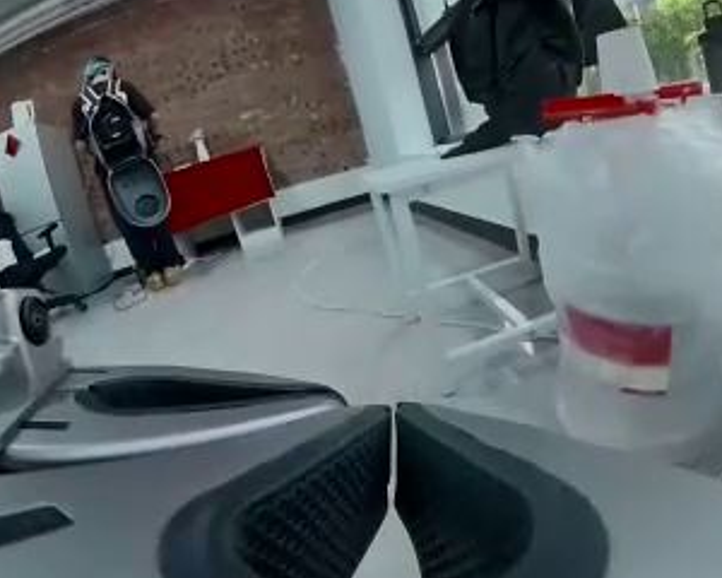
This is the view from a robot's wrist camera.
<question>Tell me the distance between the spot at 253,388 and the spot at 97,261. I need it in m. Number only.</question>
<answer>3.65</answer>
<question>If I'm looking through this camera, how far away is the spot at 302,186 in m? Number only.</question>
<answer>3.37</answer>
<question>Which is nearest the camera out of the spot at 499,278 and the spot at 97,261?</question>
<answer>spot at 499,278</answer>
